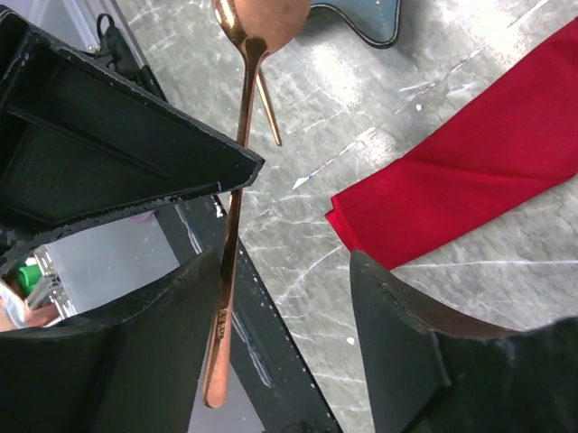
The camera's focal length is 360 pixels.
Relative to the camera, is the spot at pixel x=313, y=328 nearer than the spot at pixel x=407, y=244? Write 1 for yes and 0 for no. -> 0
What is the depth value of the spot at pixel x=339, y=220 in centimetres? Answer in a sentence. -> The distance from the camera to the spot at pixel x=339, y=220 is 33.1 cm.
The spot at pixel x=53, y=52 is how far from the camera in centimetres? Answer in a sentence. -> The spot at pixel x=53, y=52 has a depth from the camera of 10.4 cm.
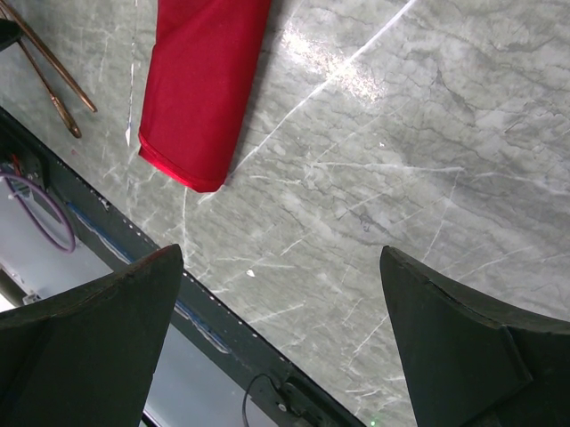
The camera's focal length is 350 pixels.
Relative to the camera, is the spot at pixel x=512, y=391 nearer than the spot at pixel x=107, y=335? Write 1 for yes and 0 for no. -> 1
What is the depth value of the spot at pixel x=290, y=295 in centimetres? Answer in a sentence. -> The distance from the camera to the spot at pixel x=290, y=295 is 31.4 cm.
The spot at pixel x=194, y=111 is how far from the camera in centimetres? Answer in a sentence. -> The spot at pixel x=194, y=111 has a depth from the camera of 24.3 cm.
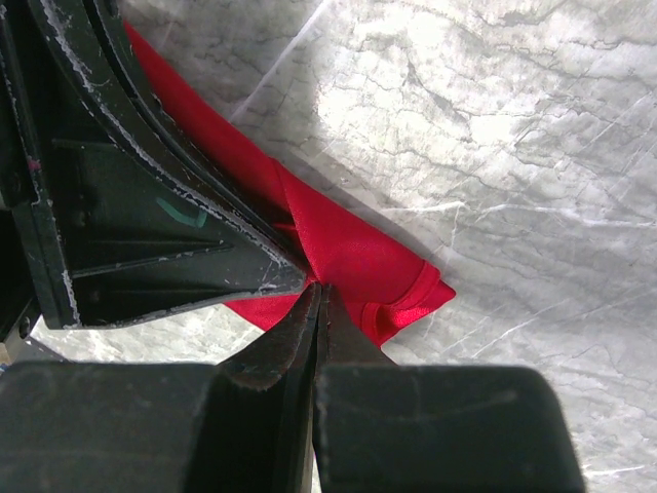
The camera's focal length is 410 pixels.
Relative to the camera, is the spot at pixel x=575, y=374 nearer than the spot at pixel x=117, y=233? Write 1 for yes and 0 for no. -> 0
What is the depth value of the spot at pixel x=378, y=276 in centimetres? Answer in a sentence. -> The distance from the camera to the spot at pixel x=378, y=276 is 15.1 cm.
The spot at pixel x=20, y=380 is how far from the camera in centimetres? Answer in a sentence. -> The spot at pixel x=20, y=380 has a depth from the camera of 3.3 cm.
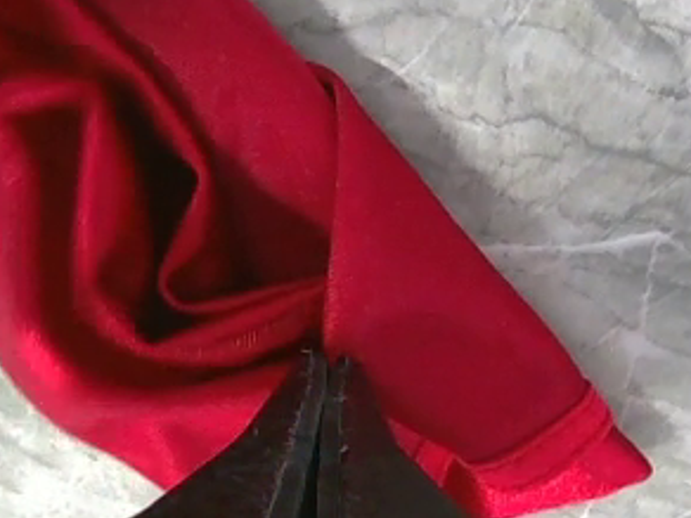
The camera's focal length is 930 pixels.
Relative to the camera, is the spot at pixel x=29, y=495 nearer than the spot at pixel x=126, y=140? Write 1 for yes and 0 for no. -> 0
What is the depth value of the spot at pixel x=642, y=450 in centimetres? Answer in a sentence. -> The distance from the camera to the spot at pixel x=642, y=450 is 16.8 cm.
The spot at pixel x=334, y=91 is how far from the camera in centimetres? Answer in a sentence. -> The spot at pixel x=334, y=91 has a depth from the camera of 14.4 cm.
